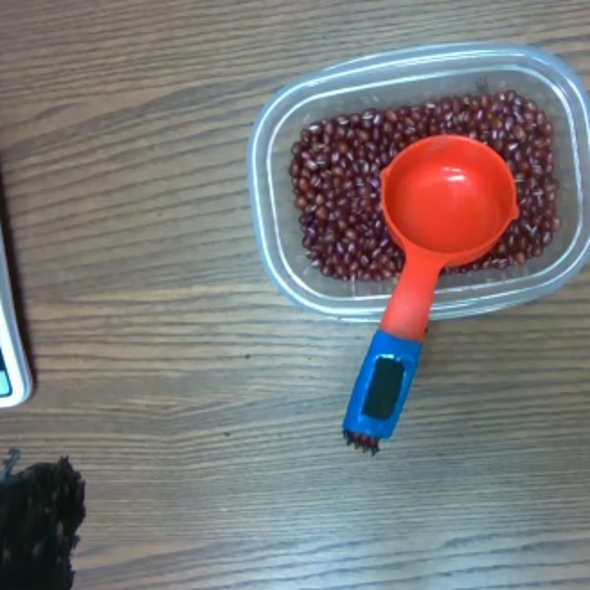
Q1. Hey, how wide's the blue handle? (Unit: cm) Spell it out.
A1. Two centimetres

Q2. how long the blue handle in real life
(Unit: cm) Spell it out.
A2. Four centimetres

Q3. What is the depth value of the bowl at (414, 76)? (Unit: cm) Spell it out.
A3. Twenty-seven centimetres

